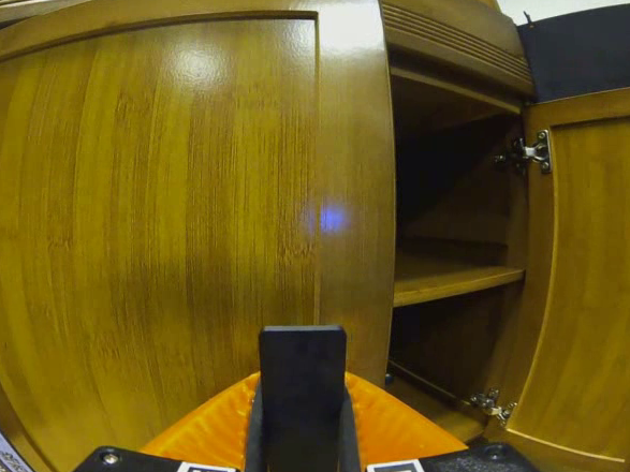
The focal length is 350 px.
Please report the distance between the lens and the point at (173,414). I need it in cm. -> 13.1
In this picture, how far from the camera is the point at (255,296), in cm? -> 13.8
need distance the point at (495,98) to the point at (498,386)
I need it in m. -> 0.415
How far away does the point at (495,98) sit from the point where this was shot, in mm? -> 303
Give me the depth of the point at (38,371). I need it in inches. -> 4.7
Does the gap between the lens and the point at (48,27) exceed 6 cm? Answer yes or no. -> Yes
